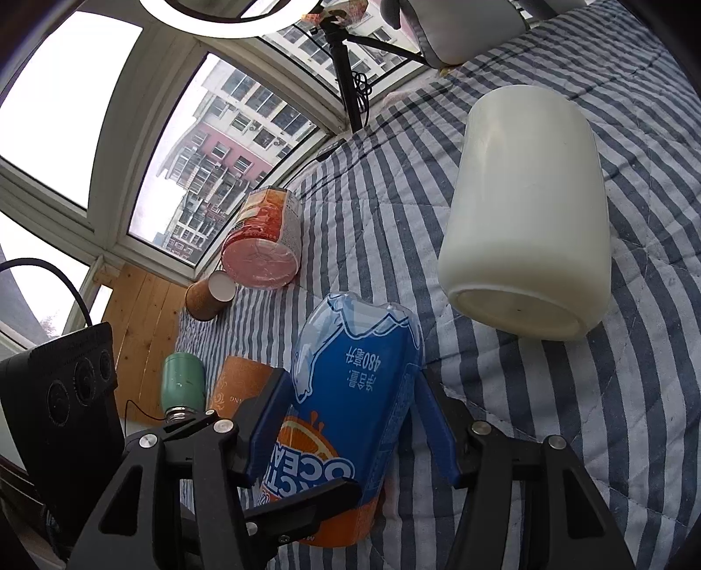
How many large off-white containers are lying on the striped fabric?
Just one.
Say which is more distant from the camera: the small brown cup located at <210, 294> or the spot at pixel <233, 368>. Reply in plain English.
The small brown cup located at <210, 294>, by depth.
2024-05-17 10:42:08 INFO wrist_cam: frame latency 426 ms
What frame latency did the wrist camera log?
The logged frame latency was 426 ms.
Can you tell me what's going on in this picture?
A black gripper is closed around a blue and orange container above a striped quilted cloth, with other containers nearby and windows looking out on apartment buildings.
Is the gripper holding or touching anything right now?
It has its jaws around a blue and orange container with white lettering on it.
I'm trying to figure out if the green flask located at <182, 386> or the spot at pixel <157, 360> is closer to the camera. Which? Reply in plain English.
the green flask located at <182, 386>
